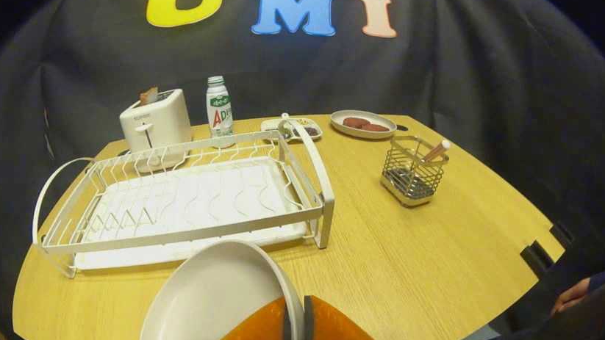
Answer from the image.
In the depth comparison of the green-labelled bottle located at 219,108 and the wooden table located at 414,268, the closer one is the wooden table.
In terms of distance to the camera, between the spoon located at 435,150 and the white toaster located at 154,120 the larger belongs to the white toaster.
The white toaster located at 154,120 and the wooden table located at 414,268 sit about 517 mm from each other.
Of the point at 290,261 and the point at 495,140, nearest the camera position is the point at 290,261.
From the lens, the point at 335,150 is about 585 mm away.
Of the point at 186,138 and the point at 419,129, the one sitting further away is the point at 419,129.
